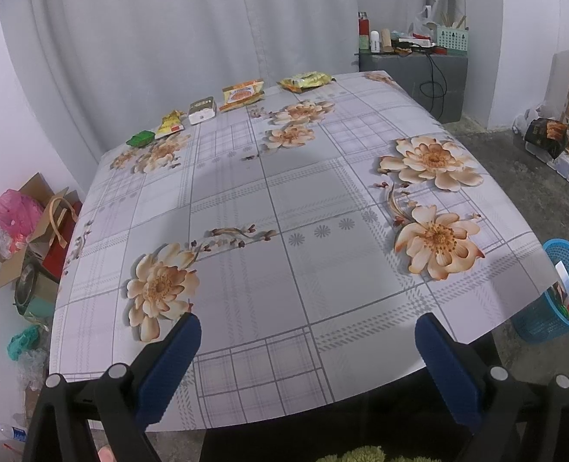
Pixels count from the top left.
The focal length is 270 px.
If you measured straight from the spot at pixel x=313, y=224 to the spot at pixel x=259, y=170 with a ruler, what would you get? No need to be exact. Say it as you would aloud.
One hundred sixteen millimetres
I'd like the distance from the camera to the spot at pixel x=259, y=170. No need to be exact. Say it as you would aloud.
Three hundred twenty-four millimetres
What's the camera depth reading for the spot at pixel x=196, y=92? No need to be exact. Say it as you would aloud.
Nine hundred eighty-two millimetres
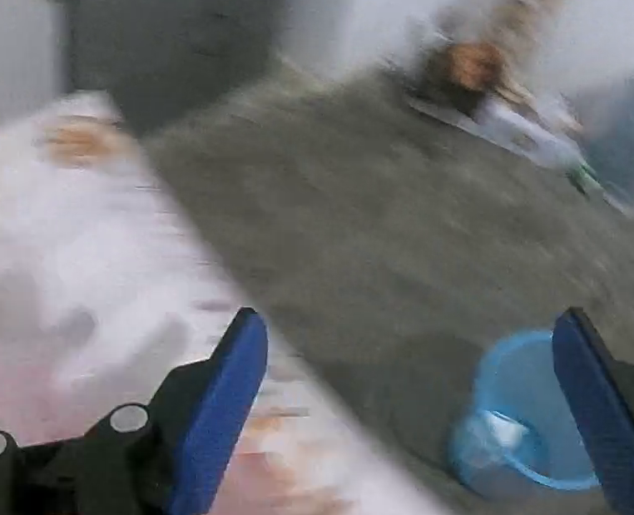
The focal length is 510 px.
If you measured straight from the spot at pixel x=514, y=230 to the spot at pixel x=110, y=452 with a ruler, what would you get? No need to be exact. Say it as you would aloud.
One thousand two hundred twenty-two millimetres
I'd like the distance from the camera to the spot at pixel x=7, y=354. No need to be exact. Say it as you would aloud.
Two hundred ninety-four millimetres
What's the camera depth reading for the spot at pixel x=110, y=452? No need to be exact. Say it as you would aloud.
Seventy-seven millimetres
